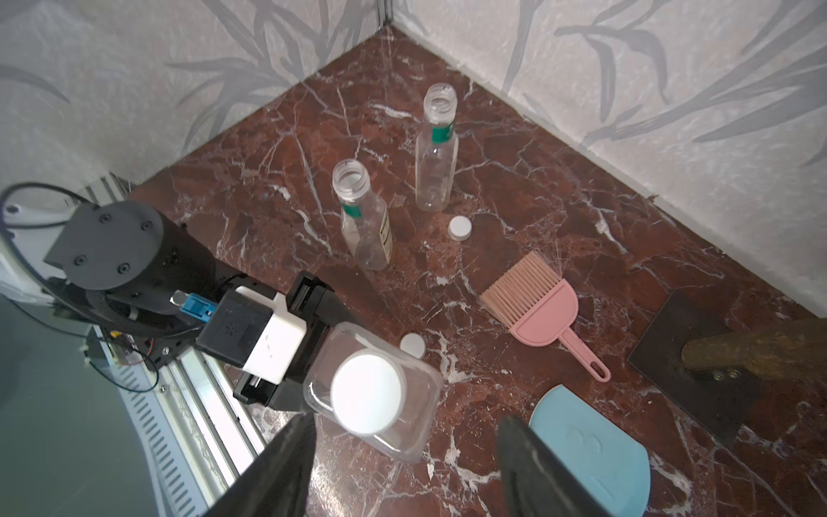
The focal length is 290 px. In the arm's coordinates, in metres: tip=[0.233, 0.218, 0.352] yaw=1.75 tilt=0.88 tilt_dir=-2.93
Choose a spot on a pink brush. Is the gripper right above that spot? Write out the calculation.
Pink brush: at (532, 298)
Spot straight below the gripper: (412, 415)
Error right in the image ≈ 0.185 m
Error up in the image ≈ 0.144 m
Image right, in the arm's axes = (cos(yaw), sin(yaw)) = (cos(1.75), sin(1.75)) = (-0.178, 0.984)
Image up, in the arm's axes = (-sin(yaw), cos(yaw)) = (-0.984, -0.178)
Move = error right * image right + error up * image up = 0.185 * (-0.178, 0.984) + 0.144 * (-0.984, -0.178) = (-0.175, 0.156) m
New position = tip + move = (0.233, 0.218) + (-0.175, 0.156) = (0.058, 0.374) m
Distance to move = sqrt((-0.175)^2 + 0.156^2) = 0.234 m
Lined up (within 0.02 m)? 0.234 >= 0.02, so no
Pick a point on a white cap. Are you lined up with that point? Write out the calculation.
White cap: at (368, 381)
Spot straight below the gripper: (412, 415)
Error right in the image ≈ -0.020 m
Error up in the image ≈ 0.016 m
Image right, in the arm's axes = (cos(yaw), sin(yaw)) = (cos(1.75), sin(1.75)) = (-0.178, 0.984)
Image up, in the arm's axes = (-sin(yaw), cos(yaw)) = (-0.984, -0.178)
Move = error right * image right + error up * image up = -0.020 * (-0.178, 0.984) + 0.016 * (-0.984, -0.178) = (-0.012, -0.023) m
New position = tip + move = (0.233, 0.218) + (-0.012, -0.023) = (0.221, 0.195) m
Distance to move = sqrt((-0.012)^2 + (-0.023)^2) = 0.026 m
Lined up (within 0.02 m)? 0.026 >= 0.02, so no
